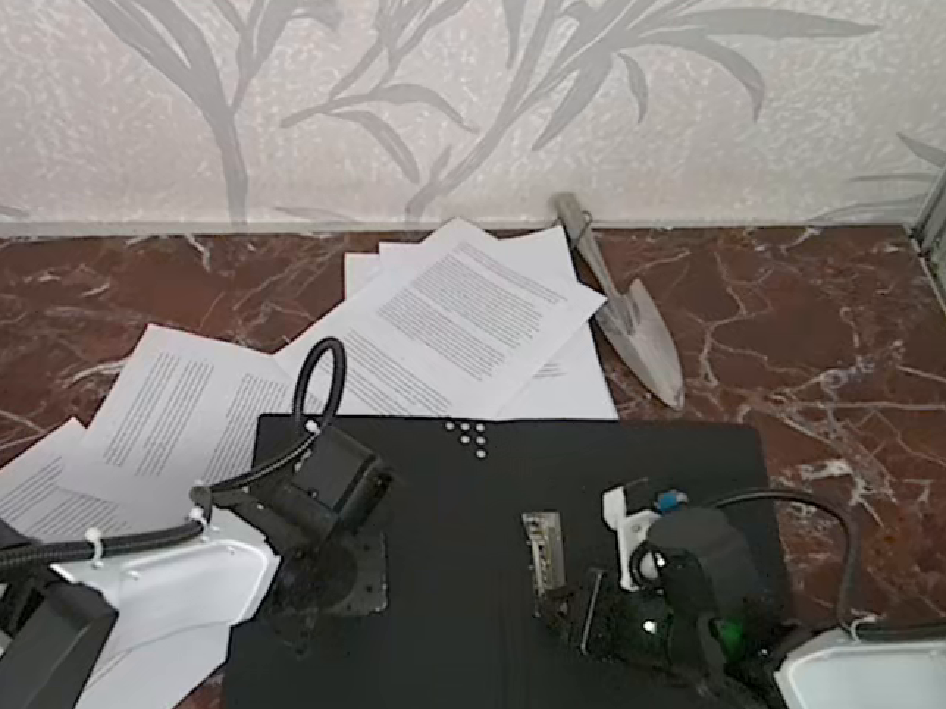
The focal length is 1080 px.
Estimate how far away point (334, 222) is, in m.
1.27
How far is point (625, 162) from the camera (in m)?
1.23
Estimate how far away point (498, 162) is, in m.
1.22
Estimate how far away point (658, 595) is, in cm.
82.5
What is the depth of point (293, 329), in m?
1.15
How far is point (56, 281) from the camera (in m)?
1.20
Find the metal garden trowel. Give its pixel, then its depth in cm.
(627, 310), 116.1 cm
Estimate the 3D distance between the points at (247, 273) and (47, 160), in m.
0.26
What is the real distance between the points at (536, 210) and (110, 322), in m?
0.50
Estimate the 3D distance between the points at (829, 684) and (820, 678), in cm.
0.6
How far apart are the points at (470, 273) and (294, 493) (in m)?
0.50
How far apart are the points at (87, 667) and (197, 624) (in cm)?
12.3
